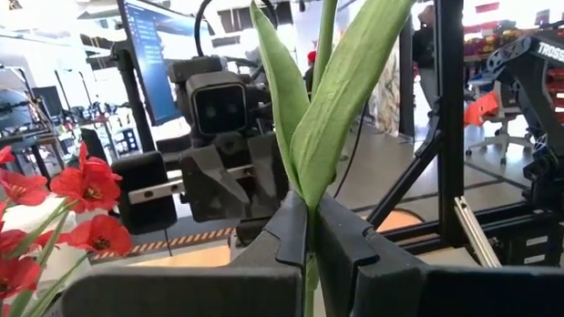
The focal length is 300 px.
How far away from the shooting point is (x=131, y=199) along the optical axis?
0.754ft

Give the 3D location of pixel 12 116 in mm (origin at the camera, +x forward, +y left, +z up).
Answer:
(3058, 2814, 441)

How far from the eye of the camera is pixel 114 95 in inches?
172.34

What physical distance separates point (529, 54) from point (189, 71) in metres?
0.672

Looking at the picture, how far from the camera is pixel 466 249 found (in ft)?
1.812

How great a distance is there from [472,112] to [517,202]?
2.846 m

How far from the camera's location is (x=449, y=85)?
494 millimetres

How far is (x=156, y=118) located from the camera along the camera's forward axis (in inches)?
38.73

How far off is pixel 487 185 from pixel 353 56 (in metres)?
3.028

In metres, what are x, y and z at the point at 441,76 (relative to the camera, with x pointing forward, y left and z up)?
(0.494, -0.269, 0.139)

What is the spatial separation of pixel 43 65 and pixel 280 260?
5.196 m

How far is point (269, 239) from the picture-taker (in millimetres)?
70

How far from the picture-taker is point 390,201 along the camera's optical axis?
558 mm

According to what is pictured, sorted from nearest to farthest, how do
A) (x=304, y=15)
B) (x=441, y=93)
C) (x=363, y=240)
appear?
1. (x=363, y=240)
2. (x=441, y=93)
3. (x=304, y=15)

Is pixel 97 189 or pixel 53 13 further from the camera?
pixel 53 13

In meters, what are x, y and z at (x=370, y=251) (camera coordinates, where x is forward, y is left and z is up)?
(0.063, -0.019, -0.020)

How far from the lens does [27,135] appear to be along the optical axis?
3127mm

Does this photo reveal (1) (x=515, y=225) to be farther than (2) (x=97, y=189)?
Yes

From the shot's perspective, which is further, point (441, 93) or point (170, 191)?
point (441, 93)

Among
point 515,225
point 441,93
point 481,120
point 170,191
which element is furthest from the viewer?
point 481,120

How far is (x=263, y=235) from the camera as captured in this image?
0.072 meters

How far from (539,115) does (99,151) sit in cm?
306.7

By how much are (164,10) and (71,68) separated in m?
4.004
